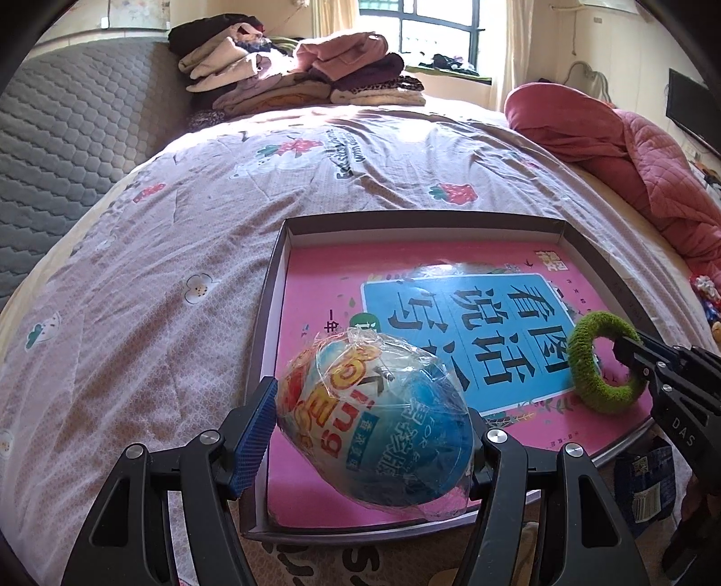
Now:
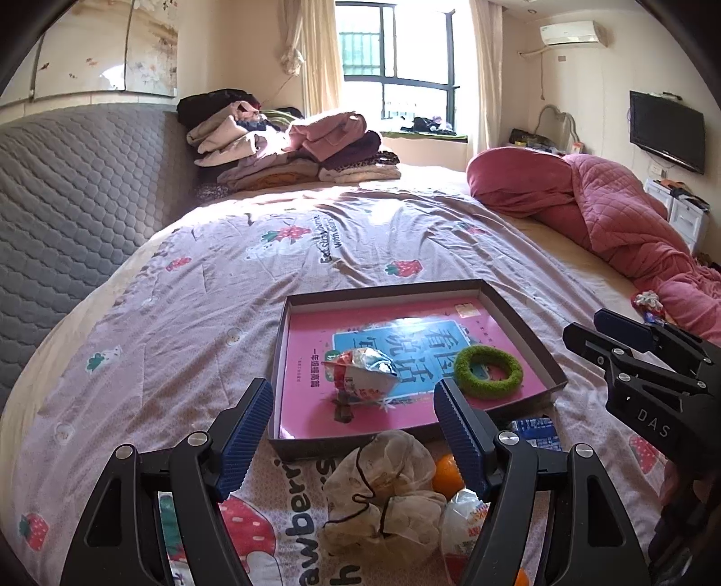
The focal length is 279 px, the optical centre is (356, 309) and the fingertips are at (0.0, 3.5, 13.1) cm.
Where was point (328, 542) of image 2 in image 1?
out of view
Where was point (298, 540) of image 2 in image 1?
out of view
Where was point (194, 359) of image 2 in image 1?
[136, 328]
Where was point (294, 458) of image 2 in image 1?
[300, 545]
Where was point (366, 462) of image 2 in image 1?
out of view
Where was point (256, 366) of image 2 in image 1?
[229, 341]
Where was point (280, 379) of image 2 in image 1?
[267, 367]
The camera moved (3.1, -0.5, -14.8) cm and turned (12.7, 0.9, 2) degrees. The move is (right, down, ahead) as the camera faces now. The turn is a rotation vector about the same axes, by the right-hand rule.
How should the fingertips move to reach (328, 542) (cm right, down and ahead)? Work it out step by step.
Same point in image 1: out of view, so can't triangulate
Depth by eye ≈ 13.8 cm
Right of the camera ≈ -1.8 cm
Down from the camera ≈ 15.6 cm
Offset = (right, down, depth) - fingertips = (-1.8, 15.6, 13.8) - (0.0, 3.5, 13.1) = (-1.8, 12.1, 0.7) cm
Is that point where the fingertips would close? no
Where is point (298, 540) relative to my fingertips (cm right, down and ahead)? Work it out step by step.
Same point in image 1: out of view, so can't triangulate
Depth by eye ≈ 15.3 cm
Right of the camera ≈ -4.4 cm
Down from the camera ≈ 17.4 cm
Offset = (right, down, depth) - fingertips = (-4.4, 17.4, 15.3) - (0.0, 3.5, 13.1) = (-4.4, 13.9, 2.2) cm
Is that point where the fingertips would close? no
